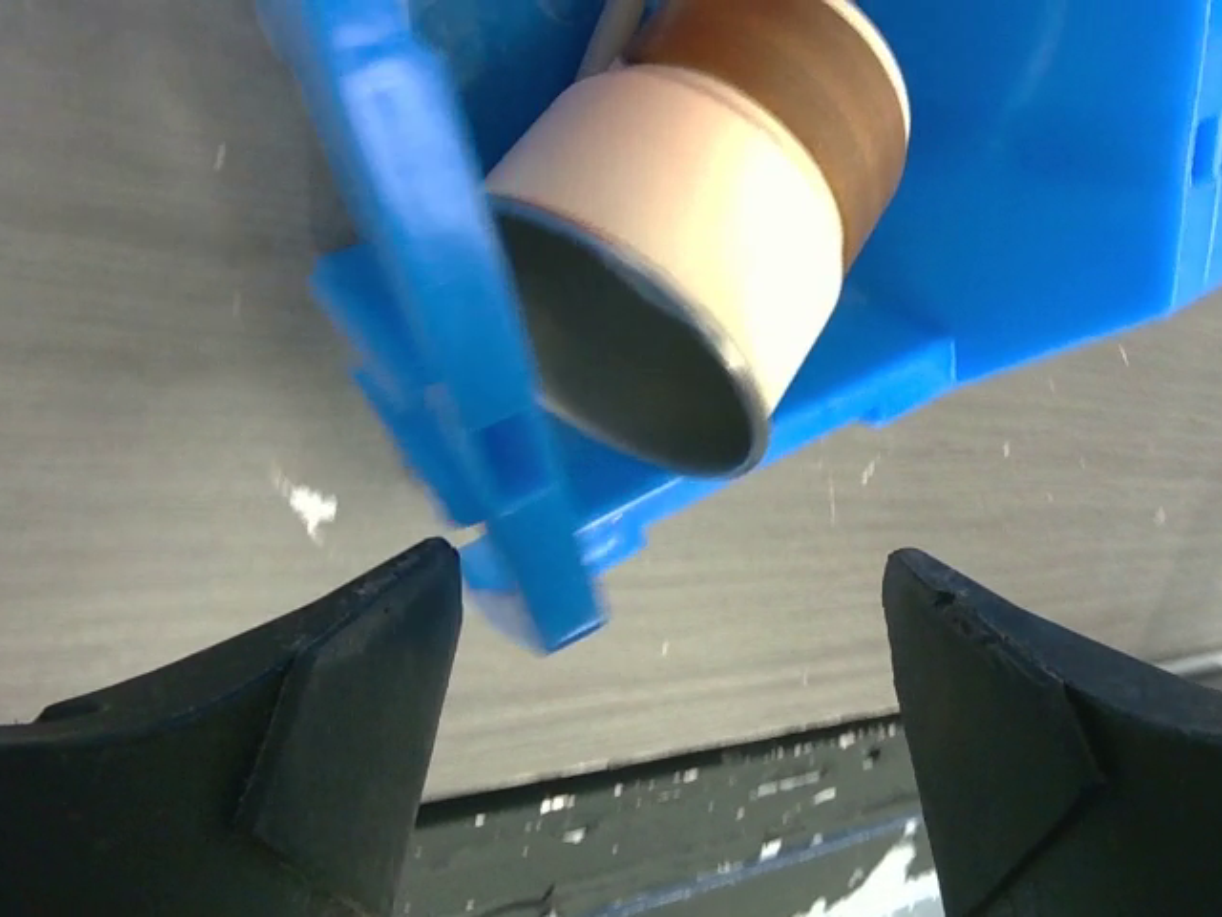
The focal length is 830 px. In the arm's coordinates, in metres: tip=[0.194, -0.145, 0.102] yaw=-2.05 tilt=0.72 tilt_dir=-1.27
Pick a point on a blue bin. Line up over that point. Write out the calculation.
Blue bin: at (1056, 234)
Going straight down, the gripper lands at: (593, 500)
Error right in the image: about 0.100 m
Error up in the image: about 0.051 m
Image right, in the arm's axes = (cos(yaw), sin(yaw)) = (cos(-2.05), sin(-2.05)) = (-0.461, -0.887)
Image up, in the arm's axes = (-sin(yaw), cos(yaw)) = (0.887, -0.461)
Move = error right * image right + error up * image up = 0.100 * (-0.461, -0.887) + 0.051 * (0.887, -0.461) = (-0.001, -0.112) m
New position = tip + move = (0.194, -0.145) + (-0.001, -0.112) = (0.193, -0.257) m
Distance to move = sqrt((-0.001)^2 + (-0.112)^2) = 0.112 m
Lined up already (within 0.02 m)? 0.112 >= 0.02, so no
